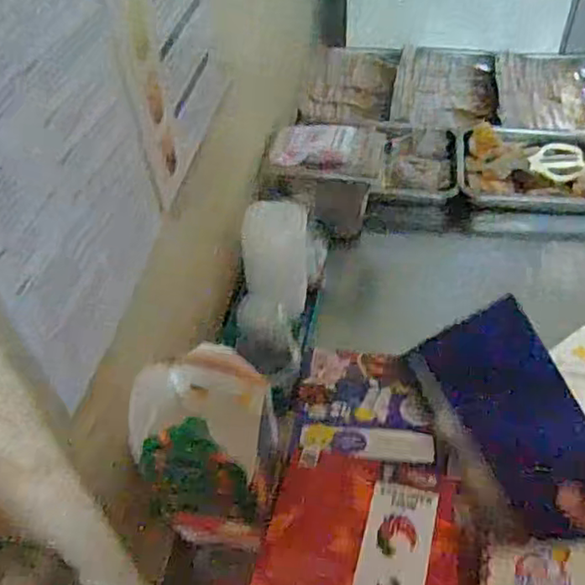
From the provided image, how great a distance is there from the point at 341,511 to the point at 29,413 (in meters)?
0.34

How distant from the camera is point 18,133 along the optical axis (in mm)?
362

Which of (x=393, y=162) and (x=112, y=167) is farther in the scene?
(x=393, y=162)

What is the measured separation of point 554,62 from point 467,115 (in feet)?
1.03

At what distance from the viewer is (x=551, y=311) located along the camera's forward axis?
3.601 ft

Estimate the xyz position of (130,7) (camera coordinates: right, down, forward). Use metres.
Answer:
(-0.123, -0.216, 0.488)

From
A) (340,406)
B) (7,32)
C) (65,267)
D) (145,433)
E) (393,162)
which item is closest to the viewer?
(7,32)

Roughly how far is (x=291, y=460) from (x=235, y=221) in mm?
308

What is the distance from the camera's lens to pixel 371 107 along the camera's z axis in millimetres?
1342

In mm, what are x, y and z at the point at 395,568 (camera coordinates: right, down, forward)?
(98, 263, 582)

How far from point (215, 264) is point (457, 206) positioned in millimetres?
539

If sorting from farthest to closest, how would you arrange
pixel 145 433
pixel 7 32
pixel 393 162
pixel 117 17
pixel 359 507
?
pixel 393 162
pixel 359 507
pixel 145 433
pixel 117 17
pixel 7 32

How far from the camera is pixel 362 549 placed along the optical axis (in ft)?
1.96

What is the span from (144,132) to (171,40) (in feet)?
0.33

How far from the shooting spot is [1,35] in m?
0.34

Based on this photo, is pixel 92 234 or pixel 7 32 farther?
pixel 92 234

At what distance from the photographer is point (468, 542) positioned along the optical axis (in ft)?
1.94

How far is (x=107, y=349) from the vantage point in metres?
0.49

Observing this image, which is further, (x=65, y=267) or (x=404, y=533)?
(x=404, y=533)

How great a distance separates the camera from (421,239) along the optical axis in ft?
3.63

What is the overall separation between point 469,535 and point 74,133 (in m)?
0.50

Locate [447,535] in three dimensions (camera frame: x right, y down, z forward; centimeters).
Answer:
(15.1, 23.6, 59.4)

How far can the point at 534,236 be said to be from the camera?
1.08 m
